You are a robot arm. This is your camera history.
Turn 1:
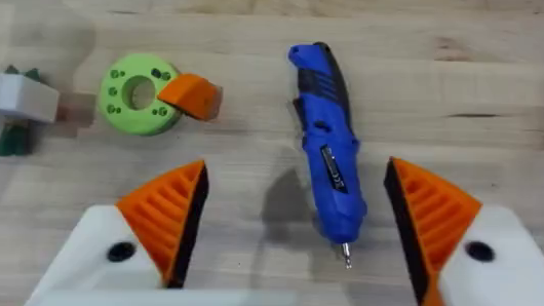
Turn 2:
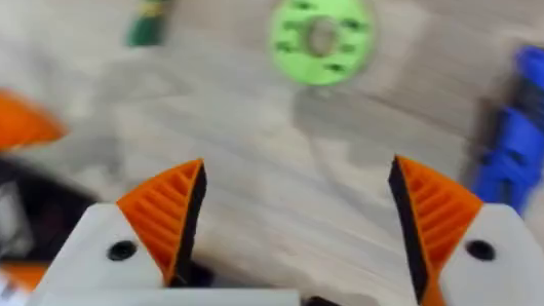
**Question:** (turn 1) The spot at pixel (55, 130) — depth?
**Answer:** 43.8 cm.

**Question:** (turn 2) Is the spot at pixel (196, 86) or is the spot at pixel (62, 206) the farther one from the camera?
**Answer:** The spot at pixel (62, 206).

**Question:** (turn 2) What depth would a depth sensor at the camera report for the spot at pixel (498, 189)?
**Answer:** 31.4 cm.

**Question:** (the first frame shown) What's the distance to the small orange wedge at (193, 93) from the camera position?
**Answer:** 35.8 cm.

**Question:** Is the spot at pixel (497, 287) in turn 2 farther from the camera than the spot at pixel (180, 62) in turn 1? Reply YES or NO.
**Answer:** NO.

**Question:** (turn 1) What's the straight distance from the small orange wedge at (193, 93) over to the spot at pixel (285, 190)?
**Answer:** 13.6 cm.

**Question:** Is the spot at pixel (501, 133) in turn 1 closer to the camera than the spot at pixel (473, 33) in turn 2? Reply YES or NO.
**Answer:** NO.

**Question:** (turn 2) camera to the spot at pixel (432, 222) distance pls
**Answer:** 12.5 cm.

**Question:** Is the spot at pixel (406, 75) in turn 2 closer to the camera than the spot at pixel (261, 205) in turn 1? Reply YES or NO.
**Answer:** YES.

